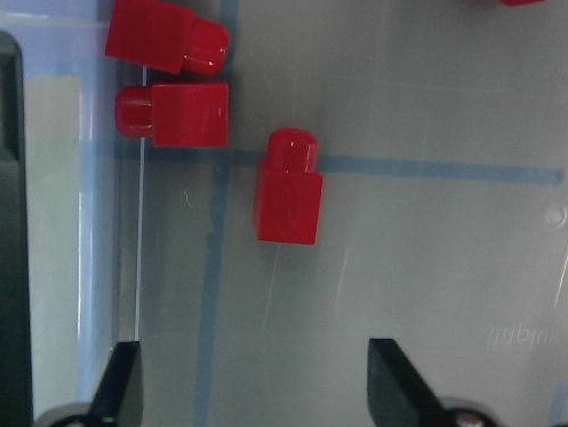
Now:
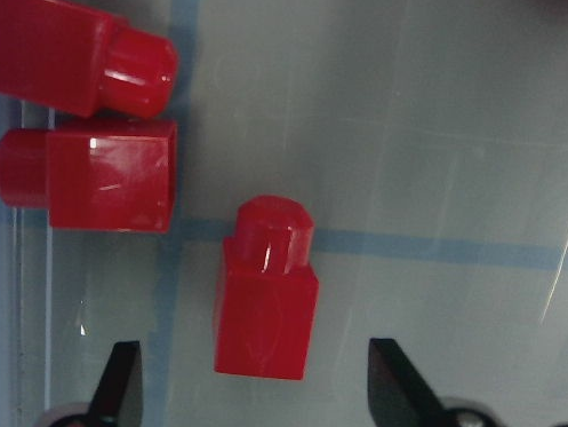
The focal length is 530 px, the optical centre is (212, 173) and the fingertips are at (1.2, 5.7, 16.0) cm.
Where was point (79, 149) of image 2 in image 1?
[174, 94]
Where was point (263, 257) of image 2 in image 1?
[287, 163]
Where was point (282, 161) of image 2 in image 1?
[296, 108]
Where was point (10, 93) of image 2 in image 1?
[132, 60]
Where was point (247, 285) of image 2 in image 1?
[278, 182]
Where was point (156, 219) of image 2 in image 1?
[220, 139]
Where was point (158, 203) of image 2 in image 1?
[222, 128]
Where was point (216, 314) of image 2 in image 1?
[257, 205]
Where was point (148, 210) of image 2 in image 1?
[215, 133]
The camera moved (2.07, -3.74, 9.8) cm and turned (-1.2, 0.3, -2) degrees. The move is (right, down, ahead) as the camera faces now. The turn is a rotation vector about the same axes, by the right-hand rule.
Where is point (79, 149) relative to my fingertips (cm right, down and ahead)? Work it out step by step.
Match in image 1: (174, 94)
Lens distortion: small
Without the rotation = (174, 94) rotated by (1.2, -0.3, 2) degrees = (174, 81)
Disparity in x = 174 - 79 = 95 px
Pixels from centre = 174 - 212 = -38 px
Depth = (focal length * move right - pixels from centre * move ahead) / disparity = (530 * 2.07 - (-38) * 9.8) / 95 = (1097.1 - (-372.4)) / 95 = 1469.5 / 95 = 15.5 cm
Right of the camera = (x - centre x) * depth / focal length = (79 - 212) * 15.5 / 530 = -3.9 cm
Down from the camera = (y - centre y) * depth / focal length = (149 - 173) * 15.5 / 530 = -0.7 cm
From the fingertips = (right, down, depth) - fingertips = (-3.9, -0.7, 15.5) - (1.2, 5.7, 16.0) = (-5.1, -6.4, -0.5) cm
Between the fingers? no
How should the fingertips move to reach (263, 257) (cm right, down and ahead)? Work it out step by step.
Match in image 1: (287, 163)
Lens distortion: small
Without the rotation = (287, 163) rotated by (1.2, -0.3, 2) degrees = (285, 154)
Disparity in y = 154 - 257 = -103 px
Pixels from centre = 154 - 173 = -19 px
Depth = (focal length * move down - pixels from centre * move ahead) / disparity = (530 * (-3.74) - (-19) * 9.8) / (-103) = (-1982.2 - (-186.2)) / (-103) = -1796 / (-103) = 17.4 cm
Right of the camera = (x - centre x) * depth / focal length = (263 - 212) * 17.4 / 530 = 1.7 cm
Down from the camera = (y - centre y) * depth / focal length = (257 - 173) * 17.4 / 530 = 2.8 cm
From the fingertips = (right, down, depth) - fingertips = (1.7, 2.8, 17.4) - (1.2, 5.7, 16.0) = (0.5, -2.9, 1.4) cm
Between the fingers? no
